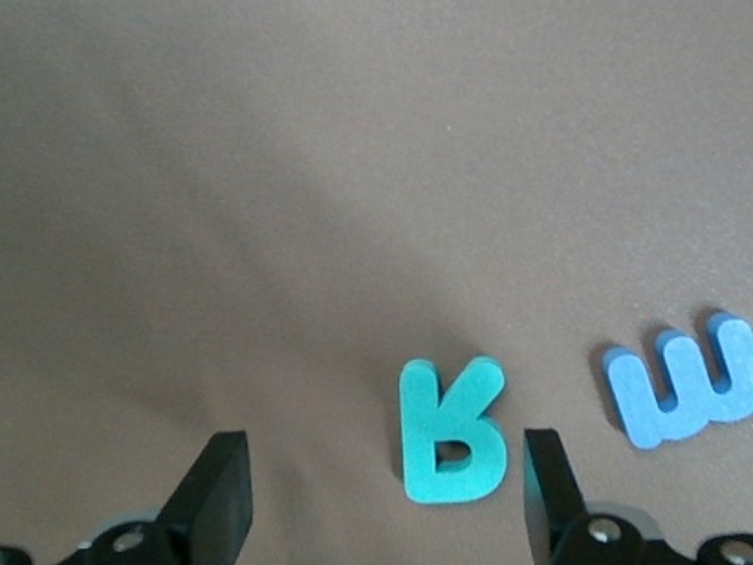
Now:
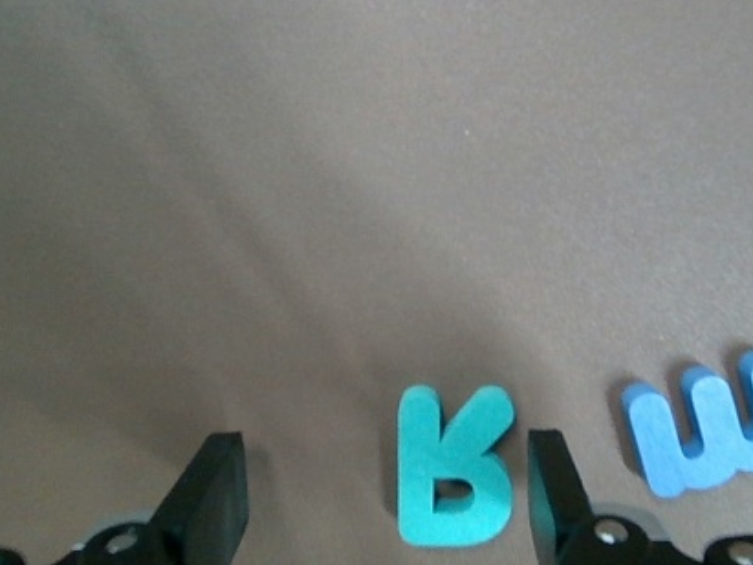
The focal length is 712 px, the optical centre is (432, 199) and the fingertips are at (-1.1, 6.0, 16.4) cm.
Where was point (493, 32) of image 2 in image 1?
[469, 35]
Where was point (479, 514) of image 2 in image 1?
[477, 472]
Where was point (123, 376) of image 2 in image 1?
[130, 358]
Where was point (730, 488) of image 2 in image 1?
[704, 438]
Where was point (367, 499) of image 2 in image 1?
[374, 463]
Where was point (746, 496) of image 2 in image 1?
[720, 445]
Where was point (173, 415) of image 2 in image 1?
[176, 391]
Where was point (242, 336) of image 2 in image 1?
[244, 318]
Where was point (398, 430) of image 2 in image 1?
[400, 400]
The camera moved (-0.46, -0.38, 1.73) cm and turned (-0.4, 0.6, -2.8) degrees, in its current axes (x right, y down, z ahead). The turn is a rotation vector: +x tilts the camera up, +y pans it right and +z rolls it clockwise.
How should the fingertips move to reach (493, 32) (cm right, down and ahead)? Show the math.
In image 1: (469, 35)
Lens distortion: small
Without the rotation = (469, 35) rotated by (0.4, -0.6, 2.8) degrees = (470, 32)
Disparity in x = 470 − 493 = -23 px
Pixels from centre = 470 − 432 = 38 px
Depth = (focal length × move right − pixels from centre × move ahead) ÷ disparity = (712 × (-0.46) − 38 × 1.73) ÷ (-23) = (-327.52 − 65.74) ÷ (-23) = -393.26 ÷ (-23) = 17.1 cm
Right of the camera = (x − centre x) × depth ÷ focal length = (493 − 432) × 17.1 ÷ 712 = 1.5 cm
Down from the camera = (y − centre y) × depth ÷ focal length = (32 − 199) × 17.1 ÷ 712 = -4.0 cm
From the fingertips = (right, down, depth) − fingertips = (1.5, -4.0, 17.1) − (-1.1, 6.0, 16.4) = (2.6, -10.0, 0.7) cm
Between the fingers? no
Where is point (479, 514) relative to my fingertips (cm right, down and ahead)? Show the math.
In image 1: (477, 472)
Lens distortion: small
Without the rotation = (477, 472) rotated by (0.4, -0.6, 2.8) degrees = (456, 468)
Disparity in y = 468 − 514 = -46 px
Pixels from centre = 468 − 199 = 269 px
Depth = (focal length × move down − pixels from centre × move ahead) ÷ disparity = (712 × (-0.38) − 269 × 1.73) ÷ (-46) = (-270.56 − 465.37) ÷ (-46) = -735.93 ÷ (-46) = 16.0 cm
Right of the camera = (x − centre x) × depth ÷ focal length = (479 − 432) × 16.0 ÷ 712 = 1.1 cm
Down from the camera = (y − centre y) × depth ÷ focal length = (514 − 199) × 16.0 ÷ 712 = 7.1 cm
From the fingertips = (right, down, depth) − fingertips = (1.1, 7.1, 16.0) − (-1.1, 6.0, 16.4) = (2.2, 1.1, -0.4) cm
Between the fingers? maybe
